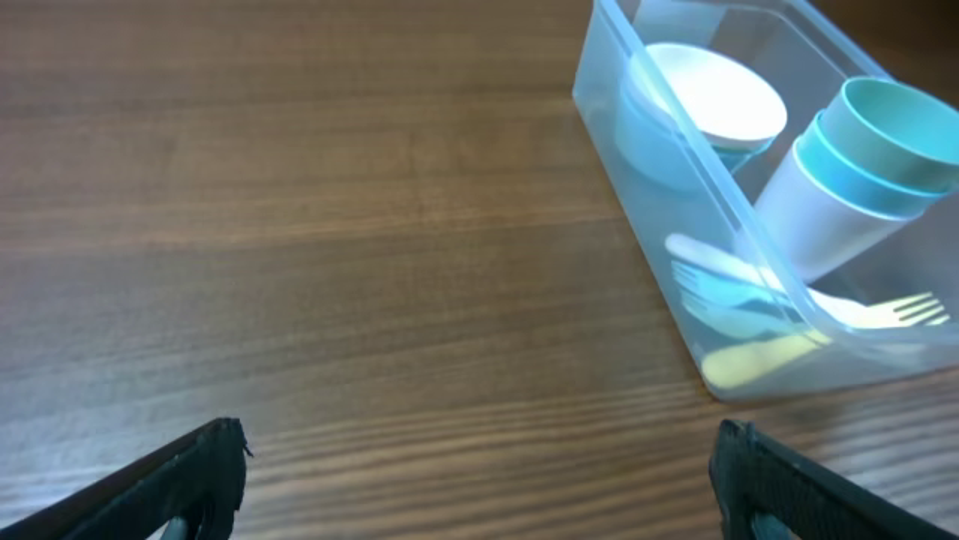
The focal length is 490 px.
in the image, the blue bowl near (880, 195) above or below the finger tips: above
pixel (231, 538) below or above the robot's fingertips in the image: below
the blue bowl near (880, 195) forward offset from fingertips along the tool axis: 17.1 cm
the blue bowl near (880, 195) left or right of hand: right
